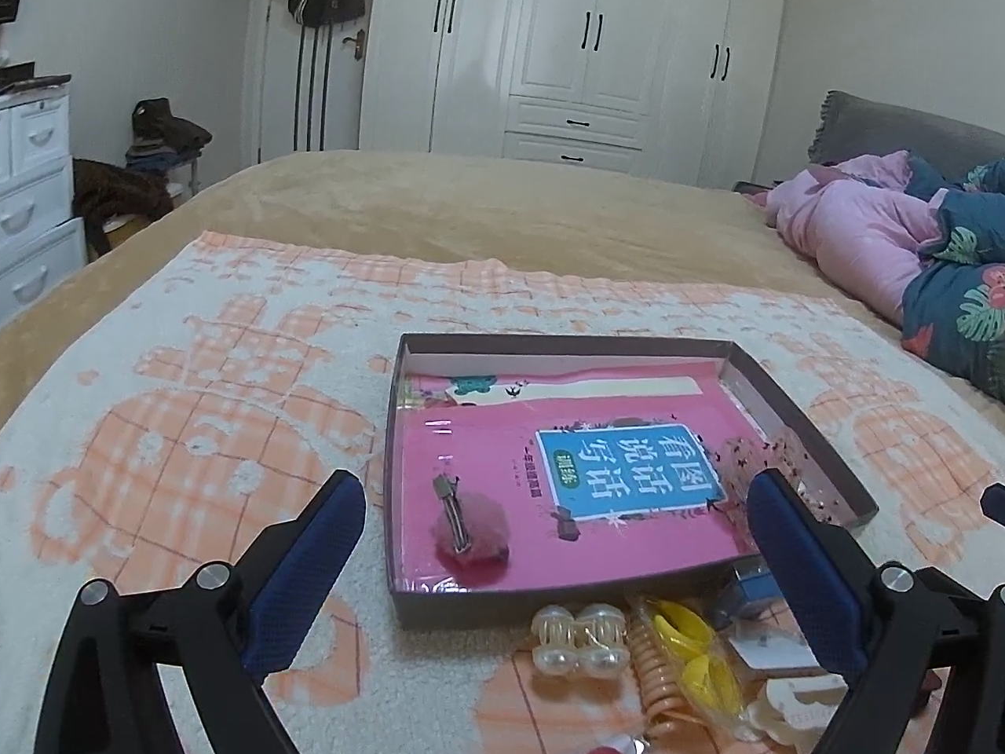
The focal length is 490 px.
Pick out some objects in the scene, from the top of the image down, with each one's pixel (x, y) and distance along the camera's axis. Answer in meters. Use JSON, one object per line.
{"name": "gray open box", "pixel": [761, 399], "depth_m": 0.396}
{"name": "pink pompom hair clip", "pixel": [470, 528], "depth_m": 0.228}
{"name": "yellow hair clip", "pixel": [683, 632], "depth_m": 0.202}

